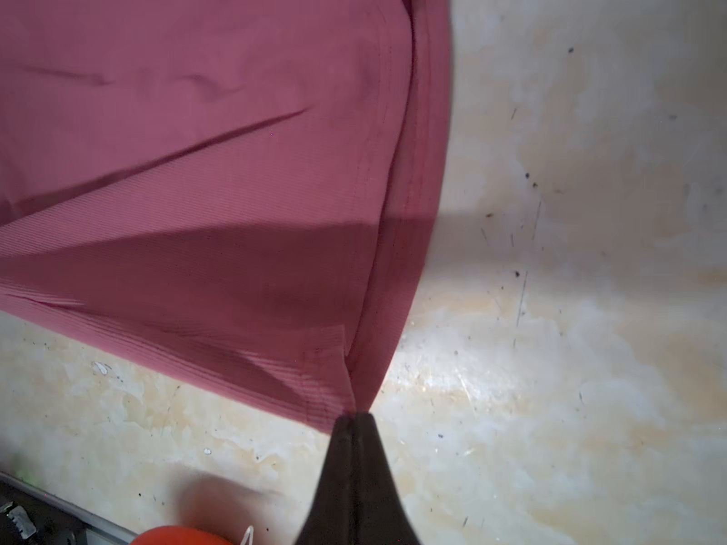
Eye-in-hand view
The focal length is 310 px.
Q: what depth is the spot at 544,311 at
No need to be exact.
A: The spot at 544,311 lies at roughly 15 centimetres from the camera.
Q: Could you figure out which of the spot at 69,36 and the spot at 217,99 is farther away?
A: Of the spot at 69,36 and the spot at 217,99, the more remote from the camera is the spot at 69,36.
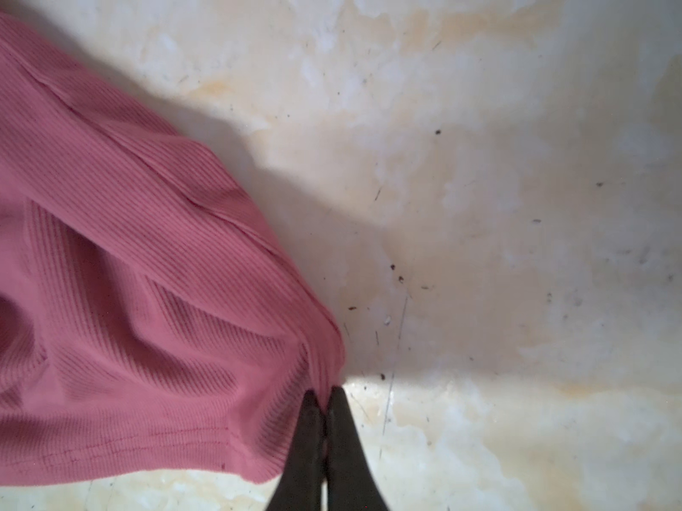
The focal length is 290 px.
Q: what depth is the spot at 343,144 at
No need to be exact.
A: The spot at 343,144 lies at roughly 11 centimetres from the camera.
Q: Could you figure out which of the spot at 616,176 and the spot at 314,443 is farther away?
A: Of the spot at 616,176 and the spot at 314,443, the more remote from the camera is the spot at 616,176.
